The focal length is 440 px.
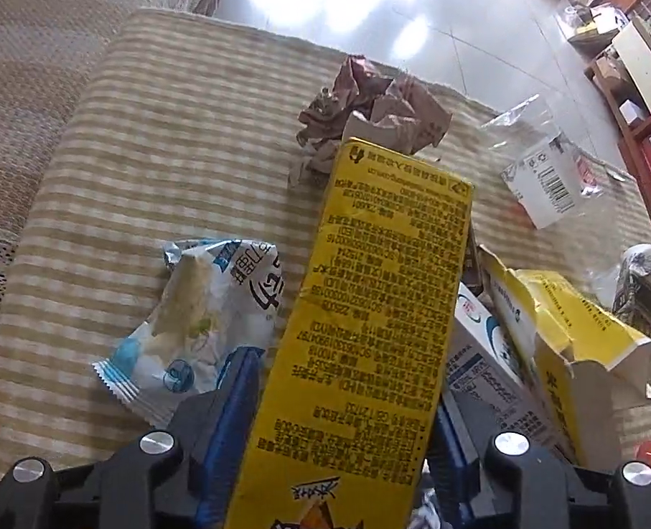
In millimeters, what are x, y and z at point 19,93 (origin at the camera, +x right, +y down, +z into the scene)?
(-239, -130, 264)

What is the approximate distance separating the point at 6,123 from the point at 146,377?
0.243 meters

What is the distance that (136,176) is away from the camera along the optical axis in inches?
8.35

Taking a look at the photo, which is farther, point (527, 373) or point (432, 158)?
point (432, 158)

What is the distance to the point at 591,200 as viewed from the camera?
273 millimetres

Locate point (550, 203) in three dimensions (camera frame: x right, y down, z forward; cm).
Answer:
(16.0, -4.3, 28.2)

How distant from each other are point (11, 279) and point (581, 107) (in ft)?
5.998

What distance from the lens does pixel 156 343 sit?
160 mm

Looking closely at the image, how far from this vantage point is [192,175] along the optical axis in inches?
8.83

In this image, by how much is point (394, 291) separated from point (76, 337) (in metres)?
0.147

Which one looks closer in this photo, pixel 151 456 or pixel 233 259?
pixel 151 456

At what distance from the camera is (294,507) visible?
0.260 feet

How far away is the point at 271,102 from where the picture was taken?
26.6 centimetres

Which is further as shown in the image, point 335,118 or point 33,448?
point 335,118

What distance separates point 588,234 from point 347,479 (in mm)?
343

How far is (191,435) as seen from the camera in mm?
82

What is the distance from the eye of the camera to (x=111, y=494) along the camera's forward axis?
0.206 feet

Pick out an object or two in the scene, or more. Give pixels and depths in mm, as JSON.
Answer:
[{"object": "blue-white wrapper", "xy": [183, 321], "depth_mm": 161}, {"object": "tall yellow drink carton", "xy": [356, 385], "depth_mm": 88}, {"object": "striped table", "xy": [161, 115], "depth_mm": 233}]
